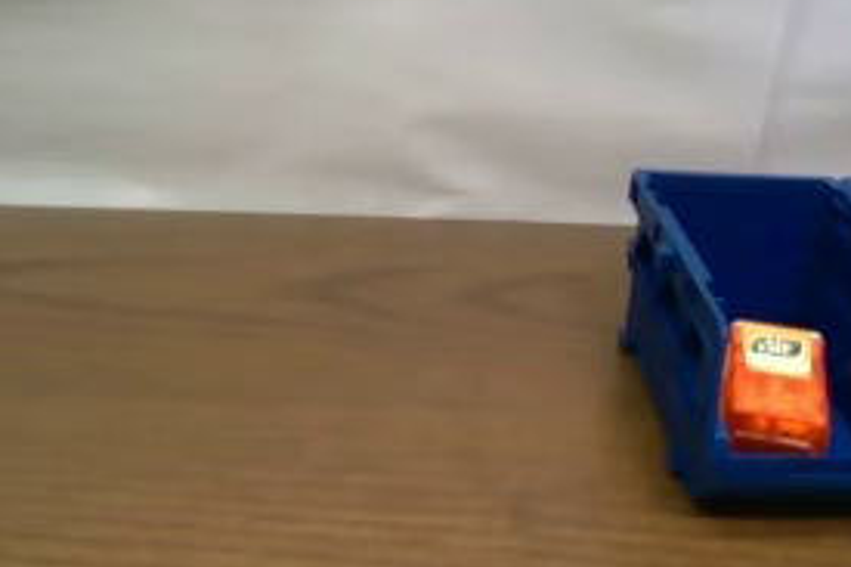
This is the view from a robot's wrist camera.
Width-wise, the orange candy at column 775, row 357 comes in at 0.04 m.
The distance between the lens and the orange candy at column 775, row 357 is 0.40 m.
